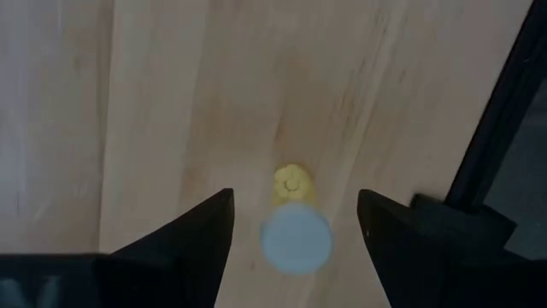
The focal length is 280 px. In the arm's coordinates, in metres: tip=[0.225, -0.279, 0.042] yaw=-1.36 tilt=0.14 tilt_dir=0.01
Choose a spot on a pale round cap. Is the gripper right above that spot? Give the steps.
Pale round cap: at (294, 235)
Spot straight below the gripper: (300, 205)
Offset right in the picture ≈ -0.003 m
Offset up in the picture ≈ -0.005 m
Picture right, in the arm's axes = (cos(yaw), sin(yaw)) = (cos(-1.36), sin(-1.36)) = (0.209, -0.978)
Picture up, in the arm's axes = (-sin(yaw), cos(yaw)) = (0.978, 0.209)
Move = offset right × picture right + offset up × picture up = -0.003 × (0.209, -0.978) + (-0.005) × (0.978, 0.209) = (-0.006, 0.002) m
New position = tip + move = (0.225, -0.279) + (-0.006, 0.002) = (0.219, -0.277) m
Length of the move = √((-0.006)² + 0.002²) = 0.006 m
Lined up (within 0.02 m)? 0.006 < 0.02, so yes
